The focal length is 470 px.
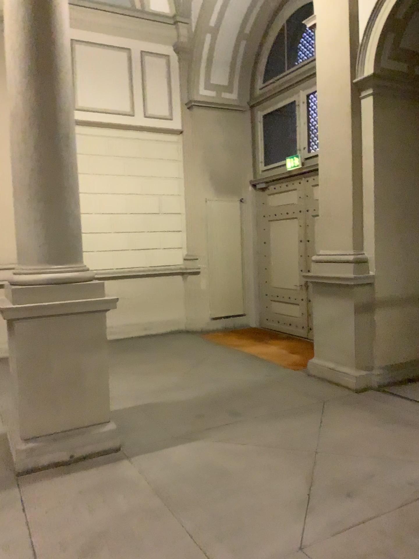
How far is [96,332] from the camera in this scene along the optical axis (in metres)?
3.89

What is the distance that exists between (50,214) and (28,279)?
1.83 ft

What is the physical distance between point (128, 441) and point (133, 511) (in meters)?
1.05

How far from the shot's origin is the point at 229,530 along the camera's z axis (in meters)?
2.80

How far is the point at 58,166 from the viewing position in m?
3.80

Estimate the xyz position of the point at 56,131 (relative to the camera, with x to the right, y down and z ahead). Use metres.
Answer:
(-1.24, -1.16, 3.80)

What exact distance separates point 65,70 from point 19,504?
11.0ft

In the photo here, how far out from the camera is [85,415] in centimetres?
387

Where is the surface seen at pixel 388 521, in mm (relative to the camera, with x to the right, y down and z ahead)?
(1089, 1503, 2816)

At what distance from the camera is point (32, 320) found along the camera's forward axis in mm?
3633

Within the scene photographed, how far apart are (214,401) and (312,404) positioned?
1.03 m

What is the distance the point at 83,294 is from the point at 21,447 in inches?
50.2

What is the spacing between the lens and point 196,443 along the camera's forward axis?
3982 millimetres

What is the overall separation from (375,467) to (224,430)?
52.6 inches

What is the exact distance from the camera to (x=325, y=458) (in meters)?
3.64

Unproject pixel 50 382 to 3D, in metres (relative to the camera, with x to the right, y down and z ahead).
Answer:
(-1.27, 0.87, 3.73)

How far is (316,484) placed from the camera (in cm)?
326

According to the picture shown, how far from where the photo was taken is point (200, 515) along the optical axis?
296 centimetres
